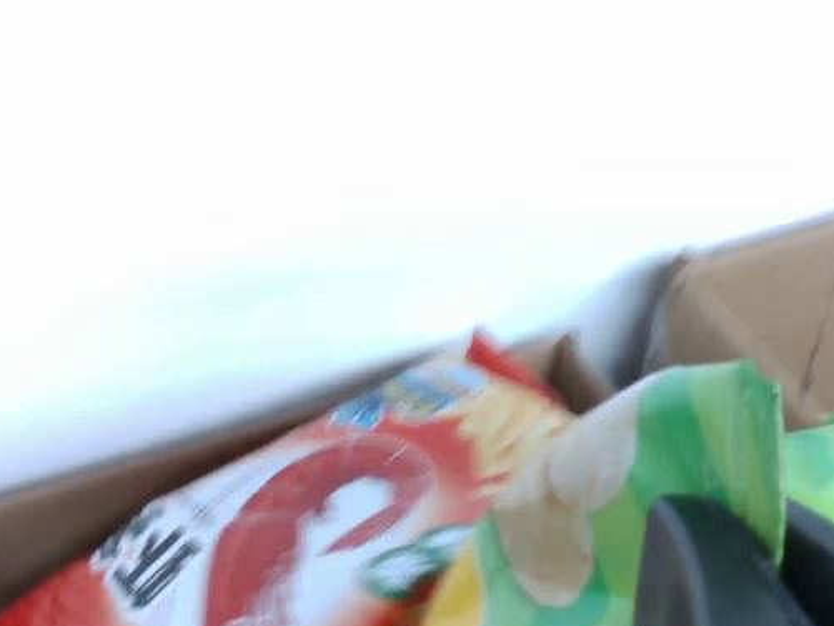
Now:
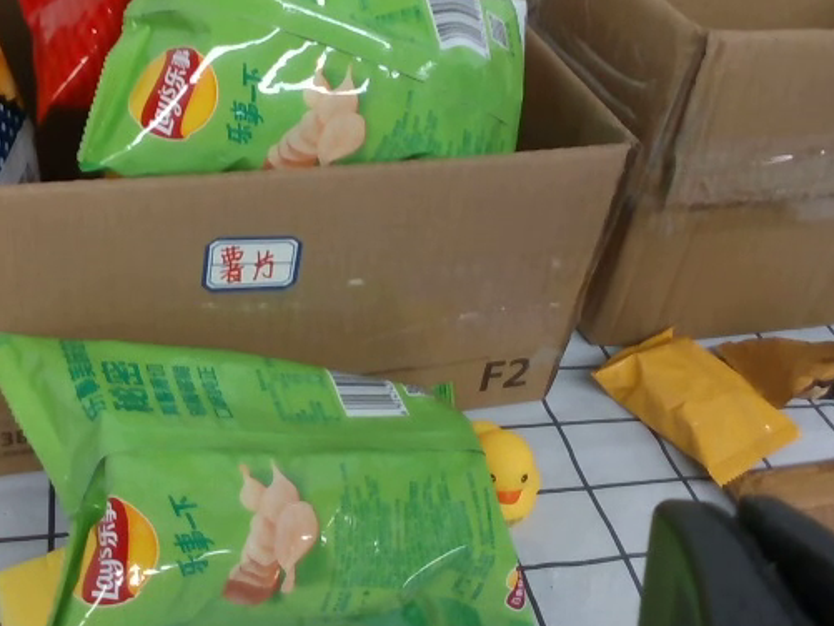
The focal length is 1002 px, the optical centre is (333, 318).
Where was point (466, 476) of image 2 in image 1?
out of view
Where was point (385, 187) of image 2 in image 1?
out of view
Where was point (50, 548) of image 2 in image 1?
out of view
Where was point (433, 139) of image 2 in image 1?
out of view
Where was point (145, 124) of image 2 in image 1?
out of view
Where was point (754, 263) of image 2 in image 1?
out of view
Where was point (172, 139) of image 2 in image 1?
out of view
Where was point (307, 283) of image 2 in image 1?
out of view
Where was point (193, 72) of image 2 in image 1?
out of view
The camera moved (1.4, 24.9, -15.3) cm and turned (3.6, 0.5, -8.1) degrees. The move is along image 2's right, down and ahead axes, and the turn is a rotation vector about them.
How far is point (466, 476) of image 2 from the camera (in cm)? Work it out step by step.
Same point in image 1: out of view, so can't triangulate
Depth by eye ≈ 39.7 cm
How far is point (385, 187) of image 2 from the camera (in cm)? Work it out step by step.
Same point in image 1: out of view, so can't triangulate
Depth by eye ≈ 39.2 cm
